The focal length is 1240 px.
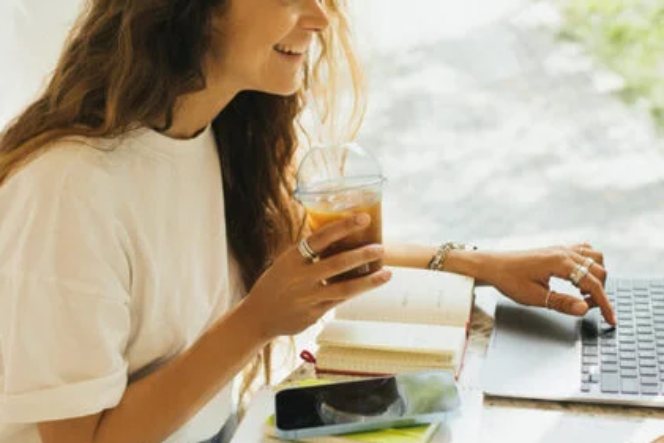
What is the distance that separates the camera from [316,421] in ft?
4.30

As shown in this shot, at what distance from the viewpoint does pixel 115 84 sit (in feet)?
5.05

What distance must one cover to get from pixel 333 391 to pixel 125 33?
512 millimetres

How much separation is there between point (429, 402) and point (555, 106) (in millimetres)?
1212

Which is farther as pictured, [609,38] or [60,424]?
[609,38]

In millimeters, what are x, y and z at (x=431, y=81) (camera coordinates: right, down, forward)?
(203, -287, 2515)

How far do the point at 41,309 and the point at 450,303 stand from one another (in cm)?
54

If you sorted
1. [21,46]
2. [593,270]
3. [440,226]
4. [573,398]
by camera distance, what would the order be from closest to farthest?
[573,398]
[593,270]
[21,46]
[440,226]

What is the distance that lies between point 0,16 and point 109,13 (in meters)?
0.57

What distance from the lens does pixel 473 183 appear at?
2543mm

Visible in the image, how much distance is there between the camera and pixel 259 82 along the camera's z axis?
5.29 feet

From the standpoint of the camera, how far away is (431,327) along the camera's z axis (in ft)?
5.13

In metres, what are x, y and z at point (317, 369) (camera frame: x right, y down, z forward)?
(-0.02, 0.18, 1.50)

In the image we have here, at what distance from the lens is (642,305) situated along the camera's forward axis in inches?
66.6

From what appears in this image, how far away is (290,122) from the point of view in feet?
6.02

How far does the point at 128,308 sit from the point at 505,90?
3.89 feet

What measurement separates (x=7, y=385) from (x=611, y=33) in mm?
1375

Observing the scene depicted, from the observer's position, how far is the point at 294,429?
1.30m

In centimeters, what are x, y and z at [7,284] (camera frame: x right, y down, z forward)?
(-37, 7, 144)

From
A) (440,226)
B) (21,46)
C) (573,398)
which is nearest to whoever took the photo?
(573,398)

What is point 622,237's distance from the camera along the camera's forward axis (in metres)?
2.44

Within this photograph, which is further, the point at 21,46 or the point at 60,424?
the point at 21,46

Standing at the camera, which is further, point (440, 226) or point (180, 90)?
point (440, 226)
